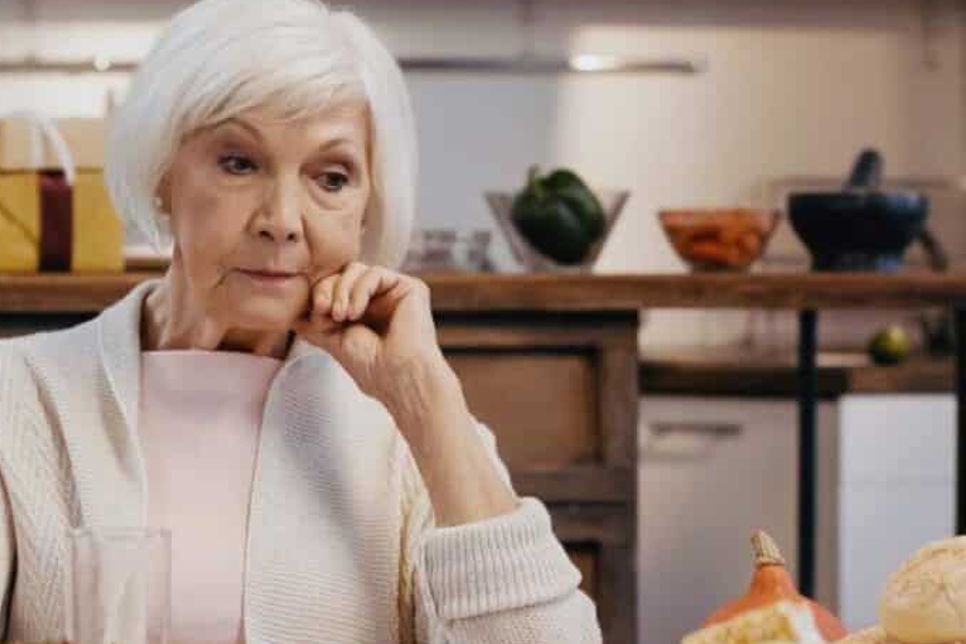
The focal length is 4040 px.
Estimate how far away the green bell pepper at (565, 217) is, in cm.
376.7
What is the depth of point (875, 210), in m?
3.865
